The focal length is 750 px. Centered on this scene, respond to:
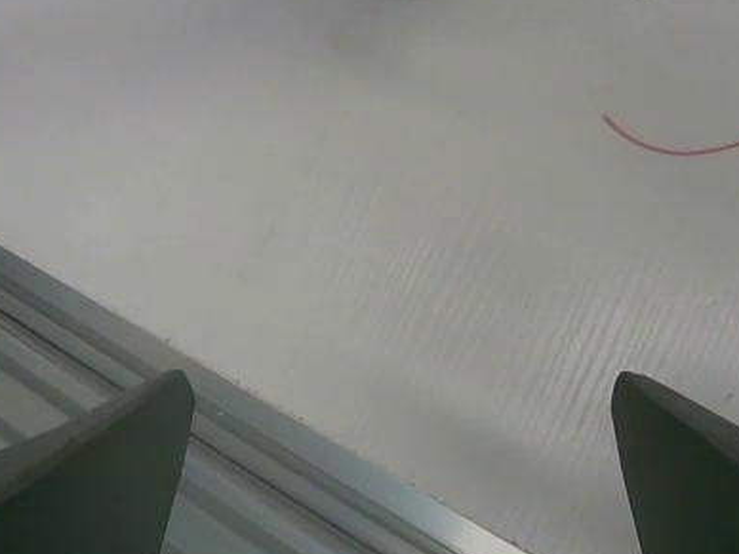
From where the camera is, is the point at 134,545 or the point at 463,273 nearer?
the point at 134,545

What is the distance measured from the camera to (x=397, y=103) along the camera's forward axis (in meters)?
0.34

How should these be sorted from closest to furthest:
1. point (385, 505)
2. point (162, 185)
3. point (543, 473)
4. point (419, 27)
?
point (543, 473) → point (385, 505) → point (419, 27) → point (162, 185)

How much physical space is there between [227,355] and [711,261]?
0.21 m

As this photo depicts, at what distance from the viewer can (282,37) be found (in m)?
0.37

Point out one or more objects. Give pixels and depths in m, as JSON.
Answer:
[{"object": "aluminium rail", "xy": [284, 505], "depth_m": 0.325}]

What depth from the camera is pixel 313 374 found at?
33.0cm

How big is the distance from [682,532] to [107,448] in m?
0.09

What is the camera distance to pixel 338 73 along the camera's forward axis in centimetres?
35.3

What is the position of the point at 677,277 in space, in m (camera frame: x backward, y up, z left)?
(-0.276, 0.000, -0.117)

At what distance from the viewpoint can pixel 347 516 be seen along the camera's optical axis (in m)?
0.31

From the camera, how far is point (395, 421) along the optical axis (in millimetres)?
311

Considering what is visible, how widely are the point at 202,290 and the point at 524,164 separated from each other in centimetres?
16.3

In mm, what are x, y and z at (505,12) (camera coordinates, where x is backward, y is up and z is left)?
(-324, 115, -60)

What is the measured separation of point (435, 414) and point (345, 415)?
0.04 meters

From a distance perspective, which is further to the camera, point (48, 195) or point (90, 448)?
point (48, 195)

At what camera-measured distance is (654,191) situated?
285 mm

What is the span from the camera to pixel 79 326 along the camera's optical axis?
38.8 cm
